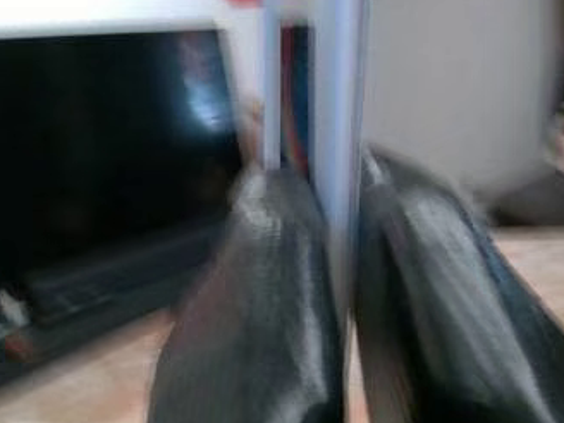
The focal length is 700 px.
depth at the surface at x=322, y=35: 0.079 m
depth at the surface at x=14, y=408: 0.575 m
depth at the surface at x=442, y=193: 0.079 m
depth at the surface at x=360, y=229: 0.081 m
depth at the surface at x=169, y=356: 0.068 m
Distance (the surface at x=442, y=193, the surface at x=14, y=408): 0.580 m
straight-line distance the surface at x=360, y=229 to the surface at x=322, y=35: 0.023 m
